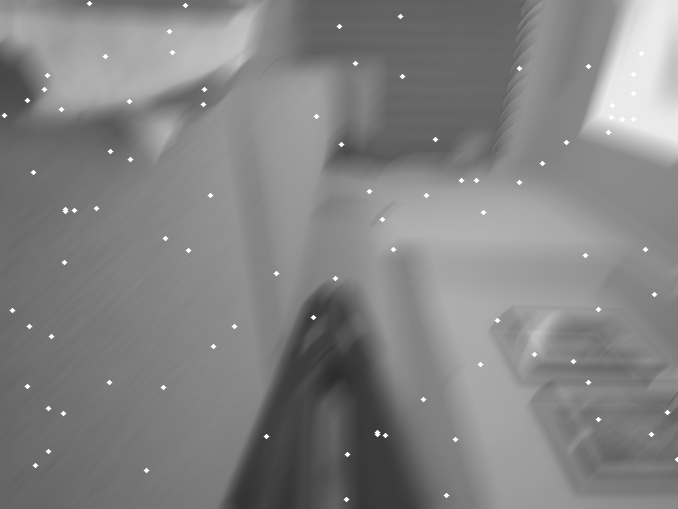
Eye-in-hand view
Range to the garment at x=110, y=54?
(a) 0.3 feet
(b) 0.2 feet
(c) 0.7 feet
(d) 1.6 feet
(a) 0.3 feet
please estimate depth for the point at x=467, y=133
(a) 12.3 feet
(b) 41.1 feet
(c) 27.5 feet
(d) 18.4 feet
(a) 12.3 feet
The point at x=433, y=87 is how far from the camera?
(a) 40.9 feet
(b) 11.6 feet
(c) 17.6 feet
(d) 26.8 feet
(b) 11.6 feet
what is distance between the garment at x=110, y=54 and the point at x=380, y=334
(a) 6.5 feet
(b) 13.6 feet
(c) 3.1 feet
(c) 3.1 feet
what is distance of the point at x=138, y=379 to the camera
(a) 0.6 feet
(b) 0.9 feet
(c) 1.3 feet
(a) 0.6 feet
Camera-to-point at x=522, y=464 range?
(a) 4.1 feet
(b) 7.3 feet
(a) 4.1 feet
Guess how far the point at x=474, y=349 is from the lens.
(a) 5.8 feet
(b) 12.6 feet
(a) 5.8 feet
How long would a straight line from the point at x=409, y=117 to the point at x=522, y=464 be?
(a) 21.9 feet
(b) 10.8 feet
(b) 10.8 feet
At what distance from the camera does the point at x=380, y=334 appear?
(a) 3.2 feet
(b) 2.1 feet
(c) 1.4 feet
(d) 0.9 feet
(a) 3.2 feet
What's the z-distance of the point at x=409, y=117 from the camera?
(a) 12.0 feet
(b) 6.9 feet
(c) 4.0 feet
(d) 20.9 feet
(a) 12.0 feet
